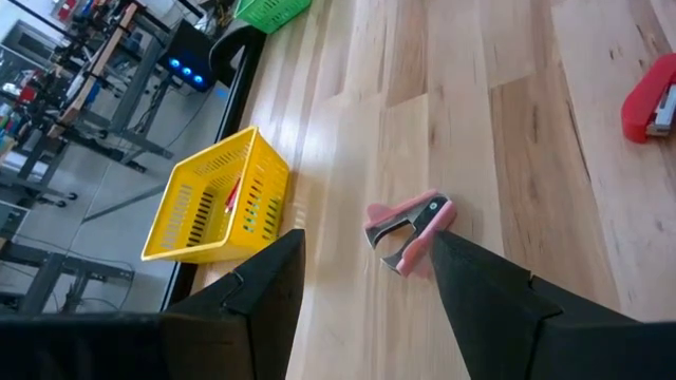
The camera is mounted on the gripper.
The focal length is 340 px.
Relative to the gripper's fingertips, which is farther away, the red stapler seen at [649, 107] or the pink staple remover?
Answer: red stapler
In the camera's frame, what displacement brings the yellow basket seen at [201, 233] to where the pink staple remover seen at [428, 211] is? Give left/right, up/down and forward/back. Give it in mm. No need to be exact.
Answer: 212 right, 35 up and 182 back
